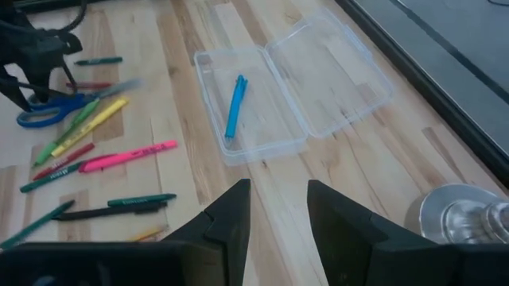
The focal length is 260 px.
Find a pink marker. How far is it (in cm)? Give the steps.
Location: (101, 162)
Edges: (80, 168), (177, 143)
Apparent size = √((177 - 80)² + (168 - 143)²) = 100 px
Physical size ≈ 13.7 cm
Distance from the camera = focal length · physical size / apparent size = 260 · 13.7 / 100 = 35.6 cm
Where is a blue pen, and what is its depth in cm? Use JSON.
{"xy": [241, 86], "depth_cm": 43.6}
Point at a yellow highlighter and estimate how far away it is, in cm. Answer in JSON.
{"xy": [99, 118], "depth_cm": 40.7}
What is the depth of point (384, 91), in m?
0.45
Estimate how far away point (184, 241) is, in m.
0.06
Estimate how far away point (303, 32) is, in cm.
53.5
